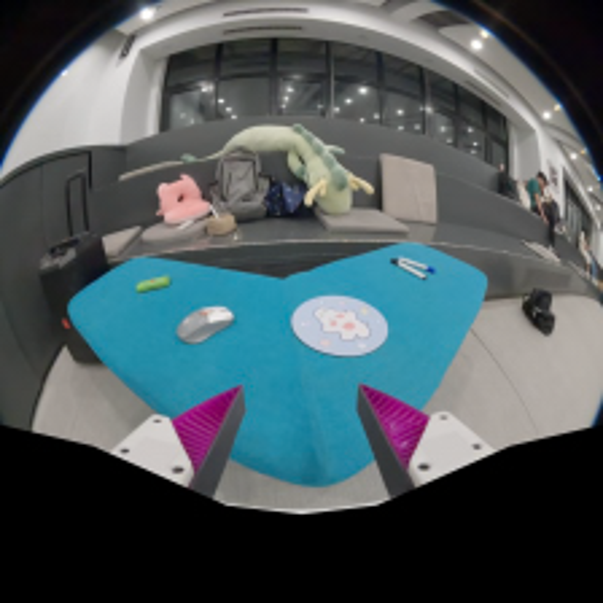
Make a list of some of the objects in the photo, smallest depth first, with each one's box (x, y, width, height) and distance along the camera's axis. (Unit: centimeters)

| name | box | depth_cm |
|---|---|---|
| silver computer mouse | [178, 307, 56, 38] | 43.1 |
| round mouse pad | [291, 296, 97, 59] | 47.9 |
| green marker | [137, 277, 33, 16] | 59.7 |
| beige cushion | [102, 226, 41, 32] | 95.6 |
| green dragon plush toy | [183, 124, 191, 91] | 114.6 |
| gray backpack | [210, 148, 59, 73] | 116.4 |
| beige cushion | [315, 207, 94, 27] | 120.4 |
| pink plush pillow | [156, 175, 54, 48] | 120.5 |
| dark blue bag | [264, 180, 48, 38] | 125.4 |
| beige cushion | [380, 153, 59, 70] | 136.7 |

